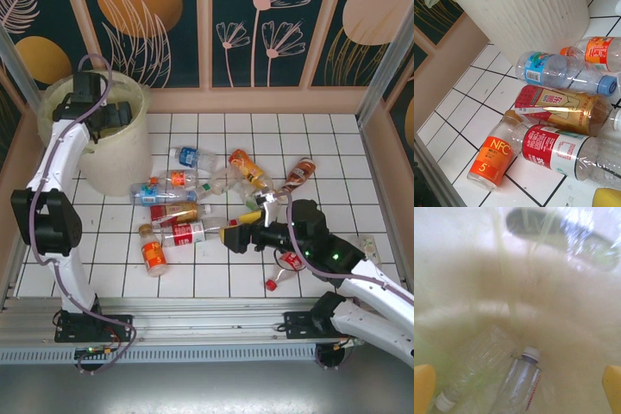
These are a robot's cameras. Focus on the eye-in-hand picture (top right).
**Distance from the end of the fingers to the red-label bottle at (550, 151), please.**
209 mm

